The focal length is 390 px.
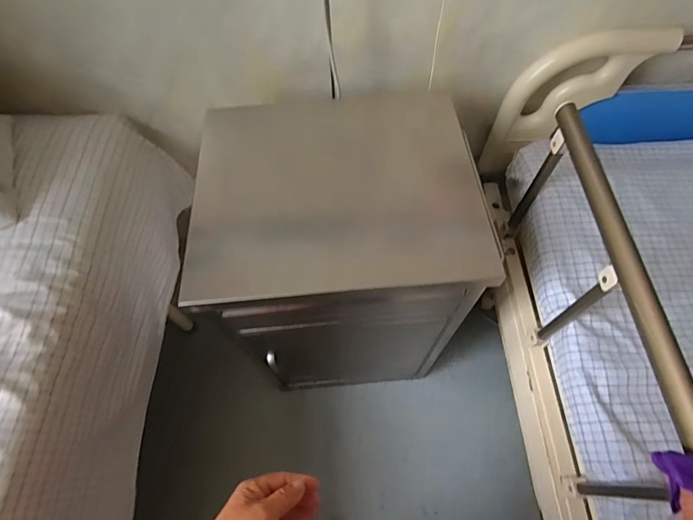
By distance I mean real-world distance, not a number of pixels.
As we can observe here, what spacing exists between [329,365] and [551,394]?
572 millimetres

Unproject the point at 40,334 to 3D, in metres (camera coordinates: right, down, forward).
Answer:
(-0.482, 0.118, 0.608)

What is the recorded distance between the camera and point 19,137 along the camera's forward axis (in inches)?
30.12

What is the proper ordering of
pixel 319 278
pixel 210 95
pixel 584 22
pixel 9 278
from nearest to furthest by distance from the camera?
pixel 9 278 < pixel 584 22 < pixel 210 95 < pixel 319 278

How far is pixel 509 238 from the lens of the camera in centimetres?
89.8

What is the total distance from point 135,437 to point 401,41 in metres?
0.931

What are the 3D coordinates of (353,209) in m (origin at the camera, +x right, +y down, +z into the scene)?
(0.018, -0.126, 0.973)

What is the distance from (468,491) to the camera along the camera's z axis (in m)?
1.056

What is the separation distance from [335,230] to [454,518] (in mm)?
822

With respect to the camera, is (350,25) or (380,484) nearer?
(350,25)

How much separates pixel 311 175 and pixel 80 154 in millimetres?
467

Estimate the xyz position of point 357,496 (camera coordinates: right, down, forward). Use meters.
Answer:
(0.031, 0.644, 1.052)

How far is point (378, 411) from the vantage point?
1.155 m

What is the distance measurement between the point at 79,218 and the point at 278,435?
2.453 ft

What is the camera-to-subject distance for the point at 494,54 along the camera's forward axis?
77.7 cm

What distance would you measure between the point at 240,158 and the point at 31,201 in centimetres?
38.0

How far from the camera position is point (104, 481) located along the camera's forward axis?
0.669m

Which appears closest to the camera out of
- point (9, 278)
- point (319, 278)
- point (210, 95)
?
point (9, 278)

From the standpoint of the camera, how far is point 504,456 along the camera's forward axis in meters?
1.101

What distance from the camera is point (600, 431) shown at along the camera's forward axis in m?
0.602

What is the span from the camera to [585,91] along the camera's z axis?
0.803 m

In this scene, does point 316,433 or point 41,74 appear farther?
point 316,433

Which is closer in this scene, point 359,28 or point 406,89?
point 359,28
